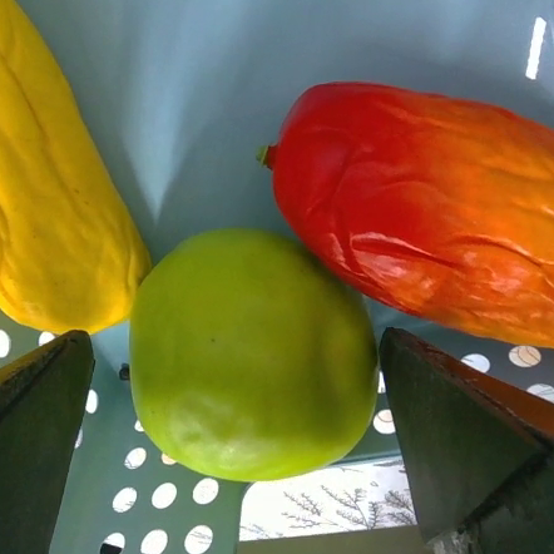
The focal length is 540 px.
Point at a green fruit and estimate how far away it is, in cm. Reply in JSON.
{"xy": [253, 350], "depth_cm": 12.7}
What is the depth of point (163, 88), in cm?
15.4
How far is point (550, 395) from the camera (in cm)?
15.4
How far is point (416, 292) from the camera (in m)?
0.122
